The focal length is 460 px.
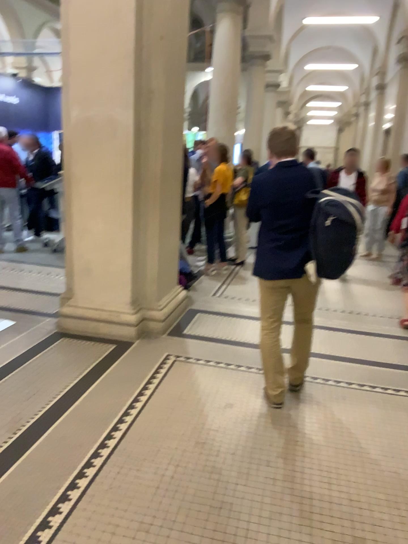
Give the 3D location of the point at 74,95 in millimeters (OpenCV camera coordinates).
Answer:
(-1021, -1367, 3572)

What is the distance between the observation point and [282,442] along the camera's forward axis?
2523mm

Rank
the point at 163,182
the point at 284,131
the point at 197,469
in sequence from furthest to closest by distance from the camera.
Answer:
the point at 163,182 > the point at 284,131 > the point at 197,469

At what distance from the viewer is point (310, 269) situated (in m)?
2.63

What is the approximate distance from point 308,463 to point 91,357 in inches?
71.1

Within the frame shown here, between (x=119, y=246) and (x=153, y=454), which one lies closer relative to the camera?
(x=153, y=454)

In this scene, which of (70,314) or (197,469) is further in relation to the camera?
(70,314)

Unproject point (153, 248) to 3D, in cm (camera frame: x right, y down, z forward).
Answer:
(-44, -19, 388)

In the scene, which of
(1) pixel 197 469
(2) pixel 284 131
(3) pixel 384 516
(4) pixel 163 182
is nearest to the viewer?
(3) pixel 384 516

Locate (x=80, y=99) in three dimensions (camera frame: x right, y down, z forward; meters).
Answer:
(-0.97, -1.33, 3.57)

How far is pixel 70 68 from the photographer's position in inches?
139

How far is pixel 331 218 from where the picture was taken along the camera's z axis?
2432 mm

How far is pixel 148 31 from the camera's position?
3.49 m

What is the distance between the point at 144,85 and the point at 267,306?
203cm

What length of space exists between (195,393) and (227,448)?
2.00 ft

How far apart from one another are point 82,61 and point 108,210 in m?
1.14

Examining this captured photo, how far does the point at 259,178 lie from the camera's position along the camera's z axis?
8.82 ft

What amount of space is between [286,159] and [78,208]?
1.88 m

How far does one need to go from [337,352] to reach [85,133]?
2.71 metres

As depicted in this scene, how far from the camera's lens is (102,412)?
2.71 metres

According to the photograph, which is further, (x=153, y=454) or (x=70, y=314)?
(x=70, y=314)

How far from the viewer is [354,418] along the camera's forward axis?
281 cm

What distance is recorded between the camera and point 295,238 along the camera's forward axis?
2658 millimetres
